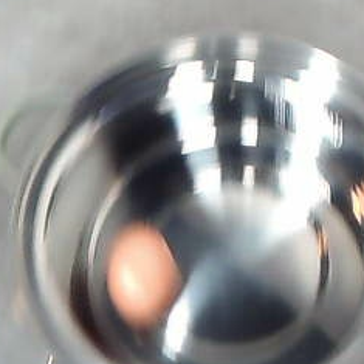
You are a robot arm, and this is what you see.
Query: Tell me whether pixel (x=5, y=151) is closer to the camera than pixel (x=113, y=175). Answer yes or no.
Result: No
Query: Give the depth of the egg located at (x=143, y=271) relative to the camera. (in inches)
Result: 18 inches
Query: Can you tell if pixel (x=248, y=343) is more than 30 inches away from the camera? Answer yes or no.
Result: No
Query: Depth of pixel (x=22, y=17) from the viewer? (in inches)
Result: 24 inches
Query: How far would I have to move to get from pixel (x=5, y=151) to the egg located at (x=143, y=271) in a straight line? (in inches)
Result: 7 inches
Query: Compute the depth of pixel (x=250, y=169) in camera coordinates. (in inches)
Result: 18 inches
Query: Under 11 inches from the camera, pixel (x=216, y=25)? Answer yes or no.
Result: No
